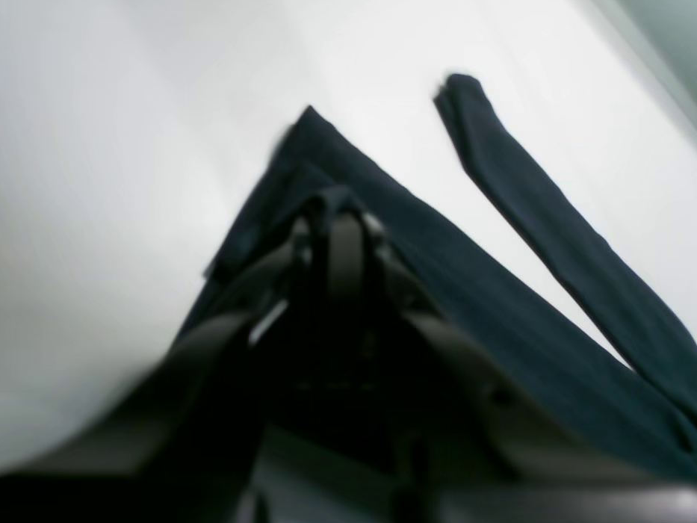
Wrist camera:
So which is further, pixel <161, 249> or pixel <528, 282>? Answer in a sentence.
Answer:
As for pixel <161, 249> and pixel <528, 282>, the farther away is pixel <528, 282>.
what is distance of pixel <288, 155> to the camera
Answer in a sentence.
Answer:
The range from the camera to pixel <288, 155> is 0.224 m.
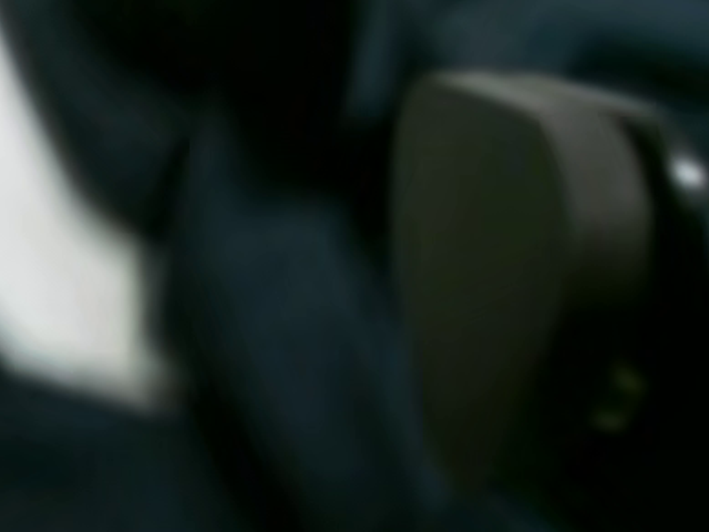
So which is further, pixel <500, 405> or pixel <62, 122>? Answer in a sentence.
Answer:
As for pixel <500, 405> and pixel <62, 122>, the farther away is pixel <62, 122>.
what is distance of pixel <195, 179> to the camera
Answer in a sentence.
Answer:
The range from the camera to pixel <195, 179> is 0.229 m.
